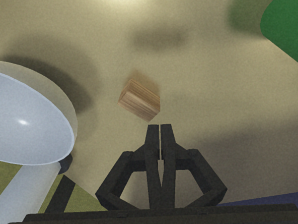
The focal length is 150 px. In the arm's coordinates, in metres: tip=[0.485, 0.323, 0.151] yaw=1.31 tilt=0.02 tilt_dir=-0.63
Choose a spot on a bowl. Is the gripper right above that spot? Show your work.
Bowl: pixel (33, 118)
Spot straight below the gripper: (158, 74)
Gap right in the picture ≈ -0.209 m
Gap up in the picture ≈ -0.071 m
Picture right, in the arm's axes = (cos(yaw), sin(yaw)) = (cos(1.31), sin(1.31)) = (0.258, 0.966)
Picture up, in the arm's axes = (-sin(yaw), cos(yaw)) = (-0.966, 0.258)
Move = gap right × picture right + gap up × picture up = -0.209 × (0.258, 0.966) + (-0.071) × (-0.966, 0.258) = (0.015, -0.220) m
Goal = tip + move = (0.485, 0.323) + (0.015, -0.220) = (0.500, 0.103) m
Length of the move = √(0.015² + (-0.220)²) = 0.221 m
Lined up (within 0.02 m)? 0.221 ≥ 0.02, so no
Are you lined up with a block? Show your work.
Block: pixel (139, 100)
Spot straight below the gripper: (158, 74)
Gap right in the picture ≈ -0.026 m
Gap up in the picture ≈ -0.019 m
Picture right, in the arm's axes = (cos(yaw), sin(yaw)) = (cos(1.31), sin(1.31)) = (0.258, 0.966)
Picture up, in the arm's axes = (-sin(yaw), cos(yaw)) = (-0.966, 0.258)
Move = gap right × picture right + gap up × picture up = -0.026 × (0.258, 0.966) + (-0.019) × (-0.966, 0.258) = (0.012, -0.030) m
Goal = tip + move = (0.485, 0.323) + (0.012, -0.030) = (0.497, 0.293) m
Length of the move = √(0.012² + (-0.030)²) = 0.032 m
Lined up (within 0.02 m)? 0.032 ≥ 0.02, so no
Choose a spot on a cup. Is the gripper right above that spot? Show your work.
Cup: pixel (297, 25)
Spot straight below the gripper: (158, 74)
Gap right in the picture ≈ 0.114 m
Gap up in the picture ≈ 0.073 m
Picture right, in the arm's axes = (cos(yaw), sin(yaw)) = (cos(1.31), sin(1.31)) = (0.258, 0.966)
Picture up, in the arm's axes = (-sin(yaw), cos(yaw)) = (-0.966, 0.258)
Move = gap right × picture right + gap up × picture up = 0.114 × (0.258, 0.966) + 0.073 × (-0.966, 0.258) = (-0.041, 0.129) m
Goal = tip + move = (0.485, 0.323) + (-0.041, 0.129) = (0.444, 0.452) m
Length of the move = √((-0.041)² + 0.129²) = 0.135 m
Lined up (within 0.02 m)? 0.135 ≥ 0.02, so no
